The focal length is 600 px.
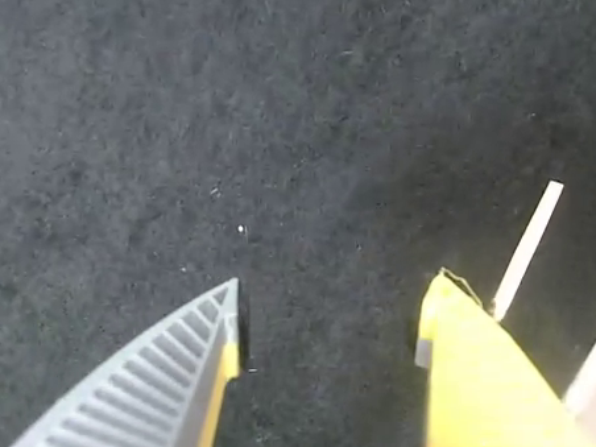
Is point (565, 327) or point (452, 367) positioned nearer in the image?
point (452, 367)

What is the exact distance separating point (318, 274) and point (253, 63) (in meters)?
0.075

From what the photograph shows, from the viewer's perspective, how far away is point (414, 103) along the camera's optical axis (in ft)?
0.639

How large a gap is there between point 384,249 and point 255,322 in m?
0.053

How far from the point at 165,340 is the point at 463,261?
0.417ft

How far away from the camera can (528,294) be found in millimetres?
213

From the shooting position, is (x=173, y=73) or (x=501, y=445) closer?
(x=501, y=445)

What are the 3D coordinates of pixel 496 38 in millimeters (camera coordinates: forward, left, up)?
(191, -63, 58)

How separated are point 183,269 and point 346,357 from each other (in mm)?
67

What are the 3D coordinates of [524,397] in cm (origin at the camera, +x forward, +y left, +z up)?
(9.8, -3.6, -2.8)

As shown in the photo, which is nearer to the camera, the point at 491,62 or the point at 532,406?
the point at 532,406

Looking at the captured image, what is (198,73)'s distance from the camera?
7.50 inches

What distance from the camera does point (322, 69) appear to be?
19.1cm

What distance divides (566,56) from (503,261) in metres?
0.070

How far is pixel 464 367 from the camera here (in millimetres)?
106

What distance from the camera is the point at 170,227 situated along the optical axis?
204mm

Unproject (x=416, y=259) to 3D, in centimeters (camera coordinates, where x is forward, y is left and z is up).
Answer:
(20.9, -4.1, -1.2)

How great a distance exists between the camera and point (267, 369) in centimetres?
22.0

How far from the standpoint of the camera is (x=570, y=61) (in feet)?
0.635

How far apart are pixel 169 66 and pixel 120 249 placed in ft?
0.214

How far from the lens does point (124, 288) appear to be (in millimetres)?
210
